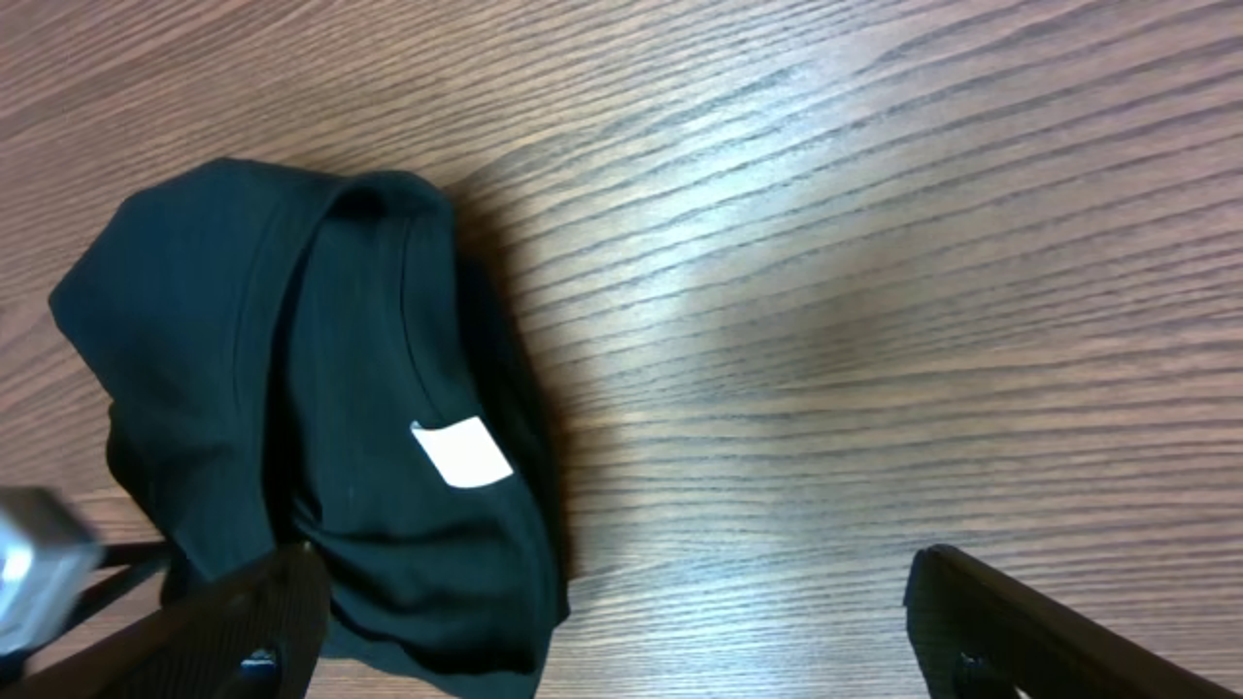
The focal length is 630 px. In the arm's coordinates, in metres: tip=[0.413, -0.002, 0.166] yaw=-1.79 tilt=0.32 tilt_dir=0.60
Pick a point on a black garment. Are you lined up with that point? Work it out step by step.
Black garment: pixel (282, 323)
Spot straight below the gripper: (718, 345)
Offset right in the picture ≈ -0.154 m
Offset up in the picture ≈ 0.014 m
Picture right, in the arm's axes = (cos(yaw), sin(yaw)) = (cos(-1.79), sin(-1.79)) = (-0.217, -0.976)
Picture up, in the arm's axes = (-sin(yaw), cos(yaw)) = (0.976, -0.217)
Move = offset right × picture right + offset up × picture up = -0.154 × (-0.217, -0.976) + 0.014 × (0.976, -0.217) = (0.047, 0.147) m
Target = tip + move = (0.413, -0.002) + (0.047, 0.147) = (0.460, 0.145) m
Length of the move = √(0.047² + 0.147²) = 0.154 m
Lined up (within 0.02 m)? 0.154 ≥ 0.02, so no
